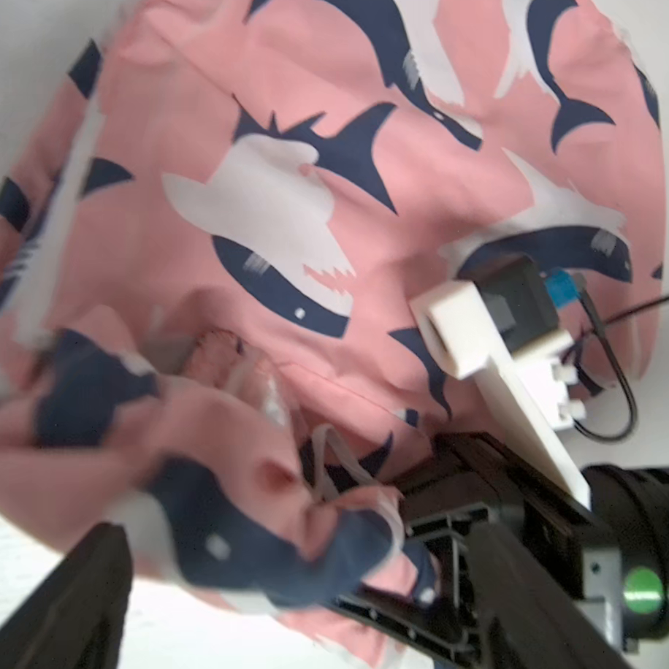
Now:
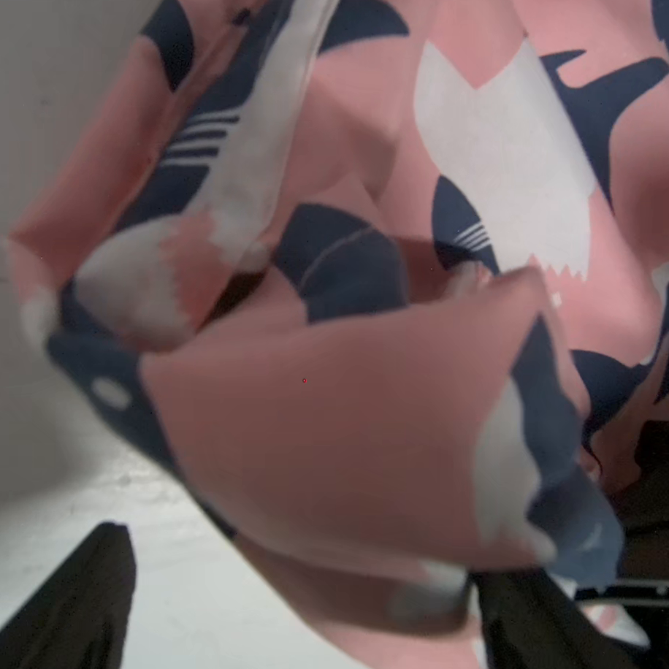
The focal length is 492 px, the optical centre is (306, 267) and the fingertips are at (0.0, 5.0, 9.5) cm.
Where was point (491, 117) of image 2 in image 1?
[239, 189]
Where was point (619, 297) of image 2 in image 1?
[394, 276]
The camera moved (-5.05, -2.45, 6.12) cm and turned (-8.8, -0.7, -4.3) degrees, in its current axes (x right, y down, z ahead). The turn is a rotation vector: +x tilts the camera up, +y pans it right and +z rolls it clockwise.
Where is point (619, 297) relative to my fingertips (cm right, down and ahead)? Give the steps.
In image 1: (394, 276)
Lens distortion: small
Without the rotation = (394, 276) rotated by (8.8, 0.7, 4.3) degrees = (403, 207)
Shift in x = 403 - 619 = -216 px
Pixels from centre = 403 - 306 = 97 px
Depth = (focal length * move right - pixels from centre * move ahead) / shift = (492 * (-5.05) - 97 * 6.12) / (-216) = (-2484.6 - 593.64) / (-216) = -3078.24 / (-216) = 14.3 cm
Right of the camera = (x - centre x) * depth / focal length = (619 - 306) * 14.3 / 492 = 9.1 cm
Down from the camera = (y - centre y) * depth / focal length = (297 - 267) * 14.3 / 492 = 0.9 cm
From the fingertips = (right, down, depth) - fingertips = (9.1, 0.9, 14.3) - (0.0, 5.0, 9.5) = (9.1, -4.1, 4.8) cm
Between the fingers? no
